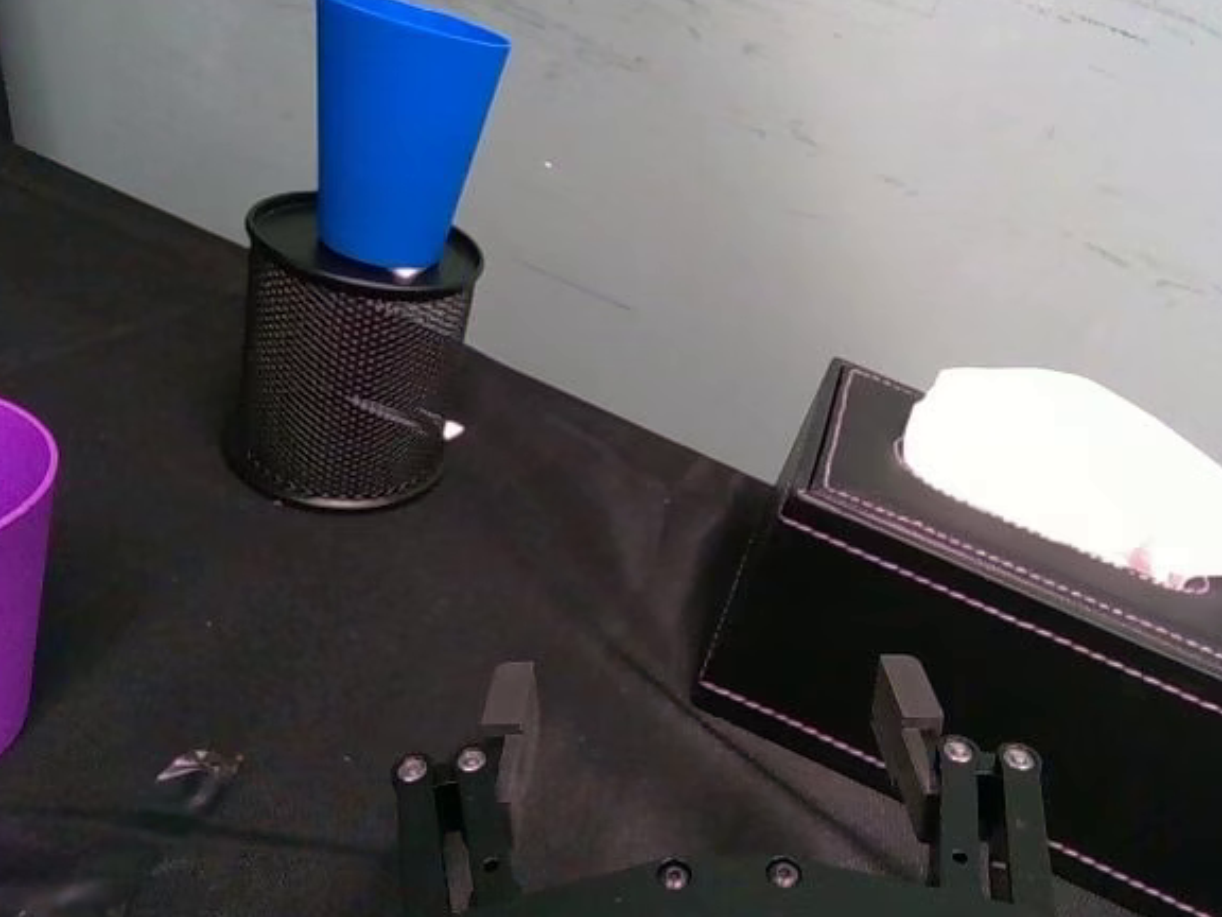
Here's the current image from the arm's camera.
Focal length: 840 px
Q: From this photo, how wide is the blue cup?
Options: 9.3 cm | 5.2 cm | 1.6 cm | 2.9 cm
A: 5.2 cm
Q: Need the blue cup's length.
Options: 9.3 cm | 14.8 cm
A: 9.3 cm
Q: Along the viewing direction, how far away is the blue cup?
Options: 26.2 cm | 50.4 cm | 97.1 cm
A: 26.2 cm
